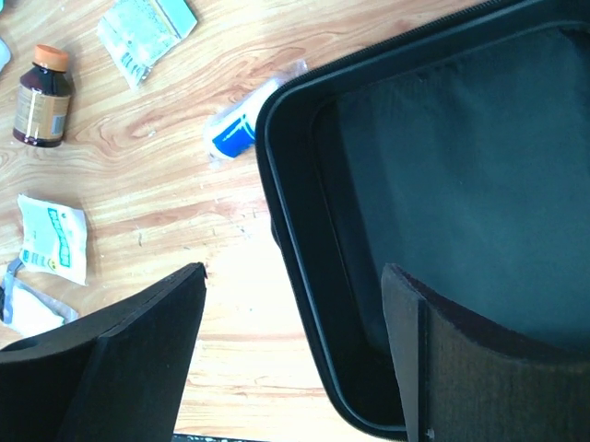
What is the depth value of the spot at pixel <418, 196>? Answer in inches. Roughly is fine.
About 12 inches
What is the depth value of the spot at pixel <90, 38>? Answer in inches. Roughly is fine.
About 16 inches
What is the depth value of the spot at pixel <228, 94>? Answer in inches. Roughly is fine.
About 14 inches
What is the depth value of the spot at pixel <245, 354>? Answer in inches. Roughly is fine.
About 17 inches
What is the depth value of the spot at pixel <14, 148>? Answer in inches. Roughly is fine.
About 20 inches
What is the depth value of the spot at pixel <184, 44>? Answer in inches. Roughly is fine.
About 14 inches
